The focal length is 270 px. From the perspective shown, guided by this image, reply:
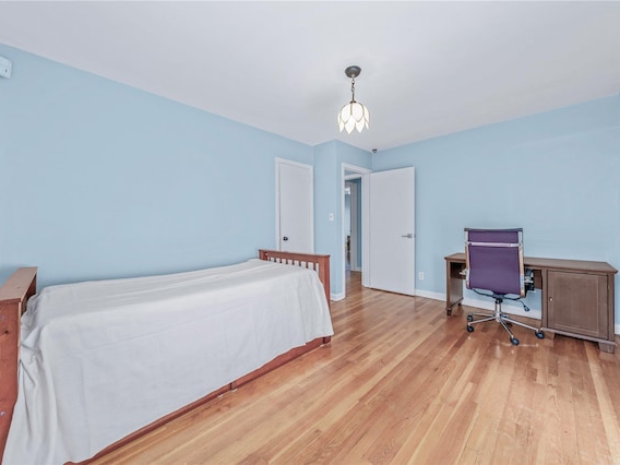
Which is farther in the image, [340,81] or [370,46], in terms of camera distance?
[340,81]

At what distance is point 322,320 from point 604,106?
347cm

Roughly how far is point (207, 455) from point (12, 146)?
230 centimetres

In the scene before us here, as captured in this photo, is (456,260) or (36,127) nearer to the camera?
(36,127)

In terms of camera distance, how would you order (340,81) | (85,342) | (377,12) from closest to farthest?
(85,342) < (377,12) < (340,81)

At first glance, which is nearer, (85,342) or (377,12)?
(85,342)

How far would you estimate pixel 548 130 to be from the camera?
117 inches

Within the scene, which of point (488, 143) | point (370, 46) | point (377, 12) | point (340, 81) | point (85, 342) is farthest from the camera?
point (488, 143)

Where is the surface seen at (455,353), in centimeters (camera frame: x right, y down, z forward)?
(123, 102, 229)

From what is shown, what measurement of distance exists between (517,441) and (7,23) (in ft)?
12.2

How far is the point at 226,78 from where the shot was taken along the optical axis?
2.23 meters

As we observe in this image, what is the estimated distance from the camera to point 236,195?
3112 millimetres

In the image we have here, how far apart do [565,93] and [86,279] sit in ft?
14.9

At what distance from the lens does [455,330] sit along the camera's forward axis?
109 inches

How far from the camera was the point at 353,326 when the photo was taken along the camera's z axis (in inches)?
114

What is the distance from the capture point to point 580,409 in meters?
1.57

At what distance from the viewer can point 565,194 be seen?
290 cm

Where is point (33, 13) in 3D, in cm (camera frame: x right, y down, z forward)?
(-161, -128, 156)

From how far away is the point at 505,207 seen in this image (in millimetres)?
3273

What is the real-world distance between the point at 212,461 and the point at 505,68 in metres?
3.22

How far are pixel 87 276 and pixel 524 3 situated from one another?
3398 millimetres

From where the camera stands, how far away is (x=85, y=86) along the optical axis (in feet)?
6.86

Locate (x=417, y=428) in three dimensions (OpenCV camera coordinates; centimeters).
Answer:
(58, 105, 145)
